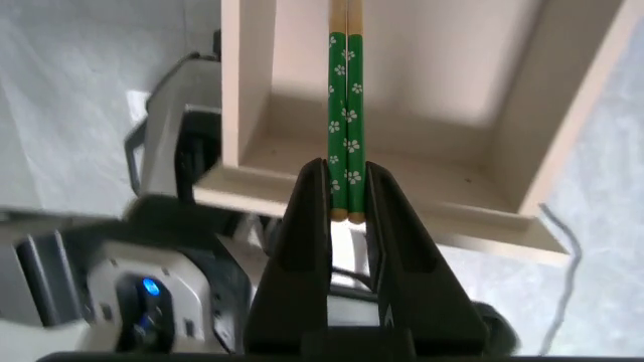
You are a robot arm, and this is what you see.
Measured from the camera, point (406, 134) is 46.5 cm away.
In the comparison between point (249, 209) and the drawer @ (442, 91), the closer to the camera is point (249, 209).
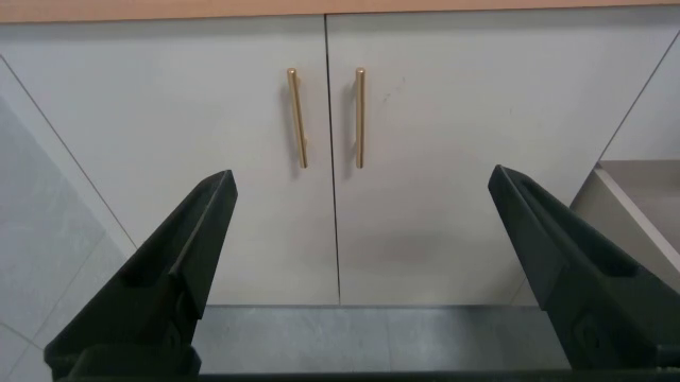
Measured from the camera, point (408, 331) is 79.6 cm away.
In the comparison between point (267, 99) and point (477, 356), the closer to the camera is point (267, 99).
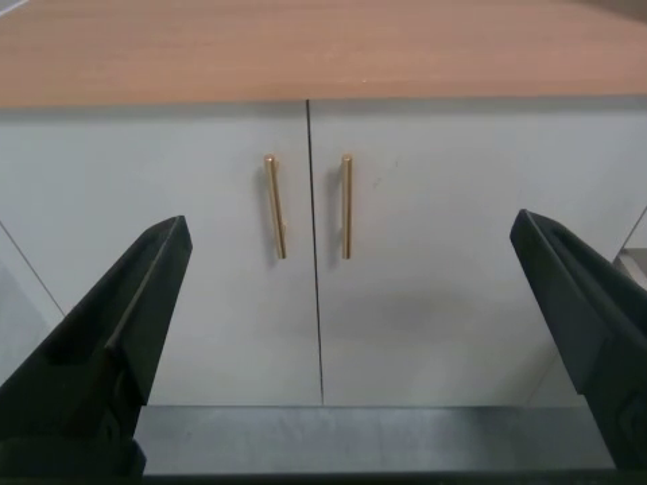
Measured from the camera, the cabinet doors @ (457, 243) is 50.2 cm away.
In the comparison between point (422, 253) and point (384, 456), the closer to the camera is point (422, 253).
